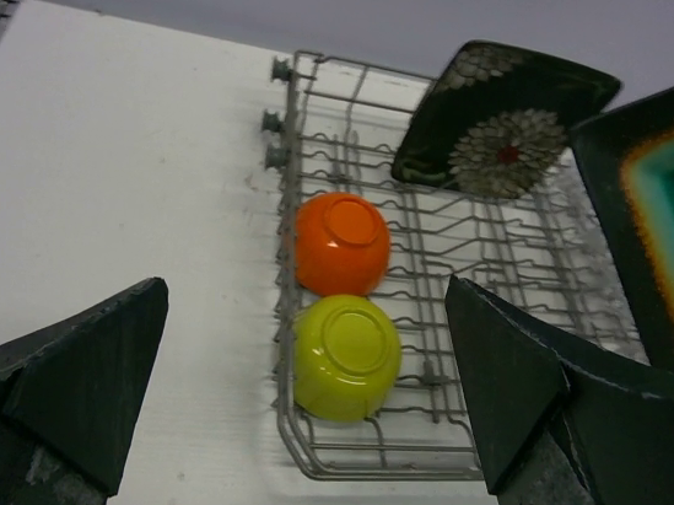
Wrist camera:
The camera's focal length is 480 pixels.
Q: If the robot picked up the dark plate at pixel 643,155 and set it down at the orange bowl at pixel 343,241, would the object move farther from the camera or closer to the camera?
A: farther
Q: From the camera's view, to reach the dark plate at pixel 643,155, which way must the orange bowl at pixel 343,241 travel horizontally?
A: right
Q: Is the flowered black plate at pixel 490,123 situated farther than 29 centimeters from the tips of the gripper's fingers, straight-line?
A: Yes.
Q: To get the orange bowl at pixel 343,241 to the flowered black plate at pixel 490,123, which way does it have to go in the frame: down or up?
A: up
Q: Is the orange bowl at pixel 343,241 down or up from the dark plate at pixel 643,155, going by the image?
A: down
